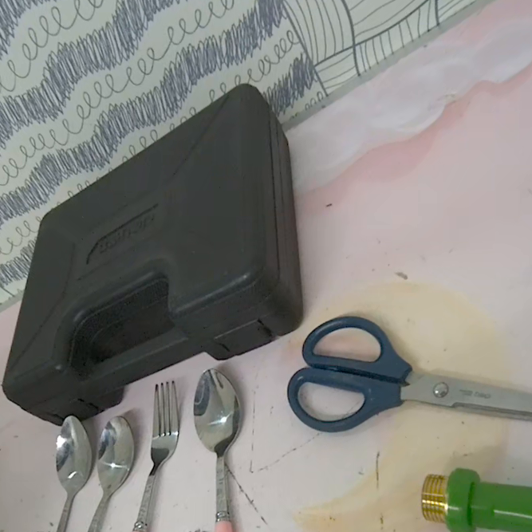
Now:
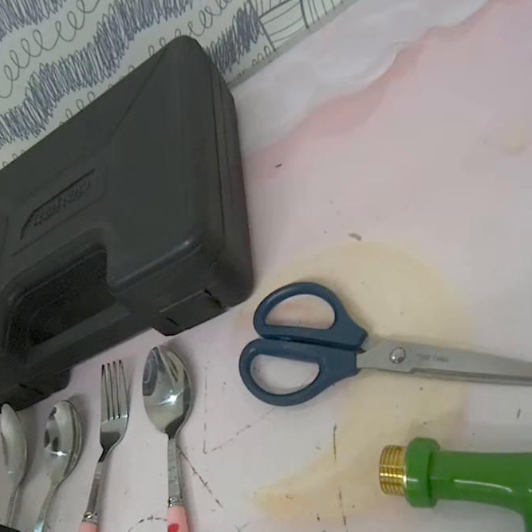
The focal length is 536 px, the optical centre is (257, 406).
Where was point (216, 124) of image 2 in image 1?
[273, 166]
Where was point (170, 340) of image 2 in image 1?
[221, 364]
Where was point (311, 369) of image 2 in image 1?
[356, 399]
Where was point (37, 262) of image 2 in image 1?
[101, 287]
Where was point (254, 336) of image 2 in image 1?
[302, 364]
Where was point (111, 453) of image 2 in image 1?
[161, 468]
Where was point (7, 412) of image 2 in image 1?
[69, 424]
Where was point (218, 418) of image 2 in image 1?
[265, 440]
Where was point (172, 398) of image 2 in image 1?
[223, 419]
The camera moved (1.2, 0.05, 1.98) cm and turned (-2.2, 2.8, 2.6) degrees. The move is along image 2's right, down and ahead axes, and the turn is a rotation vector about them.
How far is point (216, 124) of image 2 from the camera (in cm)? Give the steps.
Same point in image 1: (273, 166)
Lens distortion: small, but non-square pixels can throw off triangulation
Depth by eye ≈ 35.2 cm
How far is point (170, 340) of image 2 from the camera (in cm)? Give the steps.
Same point in image 1: (221, 364)
Lens distortion: small
Without the rotation = (221, 364) rotated by (2.2, -2.8, -2.6) degrees = (192, 345)
Disparity in x = 192 - 170 = 22 px
Pixels from centre = 192 - 257 = -65 px
Depth = (focal length × move right - pixels from centre × move ahead) / disparity = (536 × 1.2 - (-65) × 1.98) / 22 = (643.2 - (-128.7)) / 22 = 771.9 / 22 = 35.1 cm
